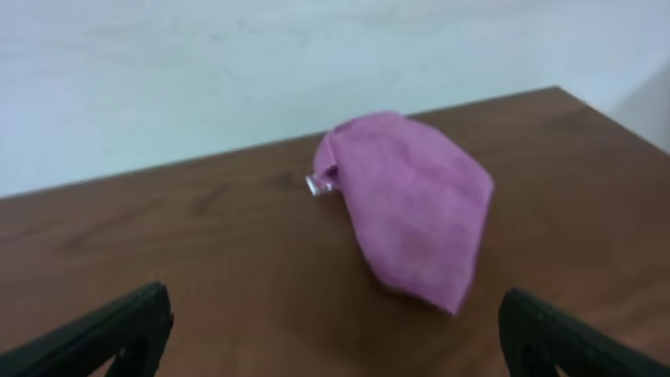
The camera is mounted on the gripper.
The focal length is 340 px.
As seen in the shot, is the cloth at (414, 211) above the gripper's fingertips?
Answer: Yes.
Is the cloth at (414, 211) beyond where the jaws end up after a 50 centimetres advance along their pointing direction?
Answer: No
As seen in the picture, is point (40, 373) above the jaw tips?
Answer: No.
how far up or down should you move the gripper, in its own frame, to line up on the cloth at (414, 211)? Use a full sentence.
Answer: The up/down move of the end effector in its own frame that lines it up with the cloth at (414, 211) is 9.3 centimetres down.
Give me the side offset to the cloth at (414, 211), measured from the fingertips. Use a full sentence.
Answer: In the left-right direction, the cloth at (414, 211) is displaced from the claw by 8.1 centimetres to the right.
